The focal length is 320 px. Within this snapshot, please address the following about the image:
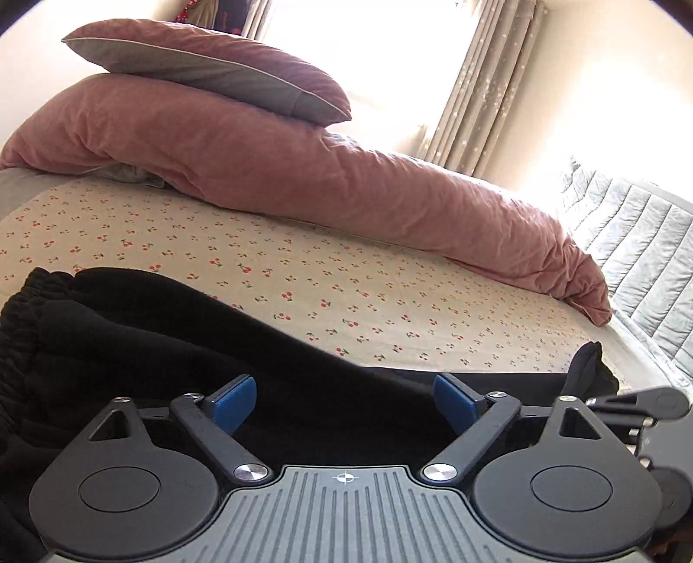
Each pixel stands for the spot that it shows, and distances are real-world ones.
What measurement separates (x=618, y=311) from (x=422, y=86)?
2037 mm

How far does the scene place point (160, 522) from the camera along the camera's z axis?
0.040 metres

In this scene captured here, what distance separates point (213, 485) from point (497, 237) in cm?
73.5

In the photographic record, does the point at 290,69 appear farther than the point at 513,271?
No

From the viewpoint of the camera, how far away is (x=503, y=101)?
2004 mm

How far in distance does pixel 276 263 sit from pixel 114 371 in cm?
27.5

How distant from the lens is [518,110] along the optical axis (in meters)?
1.993

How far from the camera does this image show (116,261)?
27.6 centimetres

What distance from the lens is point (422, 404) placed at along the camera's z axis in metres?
0.177

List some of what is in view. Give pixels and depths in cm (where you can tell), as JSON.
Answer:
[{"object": "pink-grey pillow", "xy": [217, 65], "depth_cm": 44.1}, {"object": "curtained window", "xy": [477, 87]}, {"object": "rolled pink duvet", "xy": [325, 173], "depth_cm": 49.2}, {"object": "cherry-print bedsheet", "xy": [347, 282], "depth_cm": 42.1}, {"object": "quilted grey cover", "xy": [641, 243]}]

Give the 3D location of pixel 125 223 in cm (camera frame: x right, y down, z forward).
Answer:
(-28.5, -9.7, 33.6)

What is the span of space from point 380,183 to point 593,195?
4.783 feet

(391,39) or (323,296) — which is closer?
(323,296)

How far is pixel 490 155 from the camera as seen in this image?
2.250m

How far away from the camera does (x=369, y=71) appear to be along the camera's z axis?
1.943 metres

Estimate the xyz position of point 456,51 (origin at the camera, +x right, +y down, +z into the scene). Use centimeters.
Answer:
(82.2, -186.1, 179.7)

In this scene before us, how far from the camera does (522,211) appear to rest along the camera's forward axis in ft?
2.456
